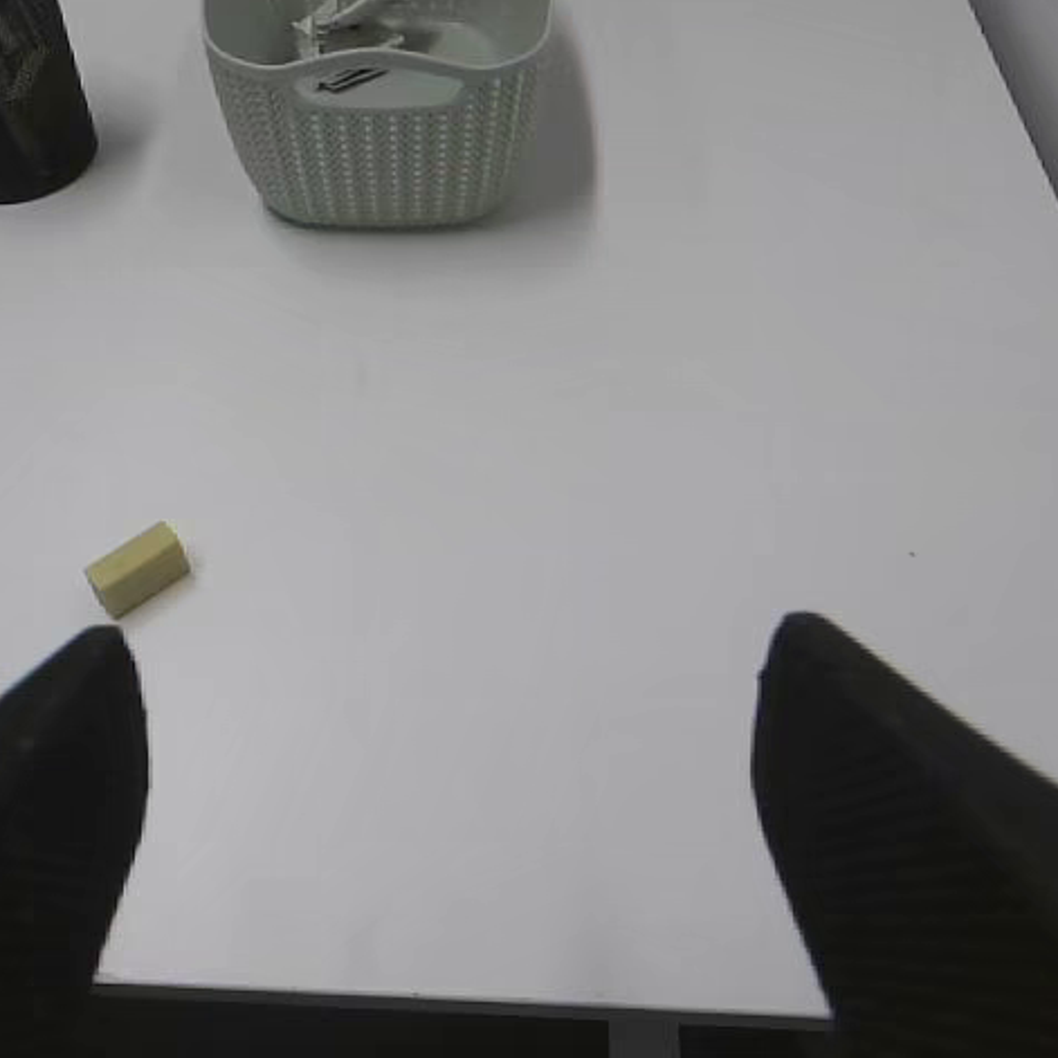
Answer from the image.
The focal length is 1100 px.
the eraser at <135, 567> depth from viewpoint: 36.4 centimetres
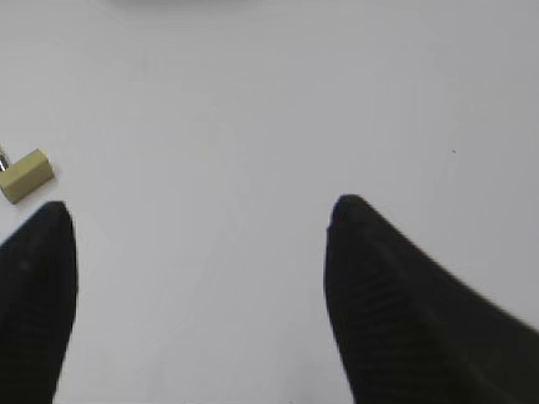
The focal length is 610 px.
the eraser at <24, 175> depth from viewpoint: 37.0 centimetres
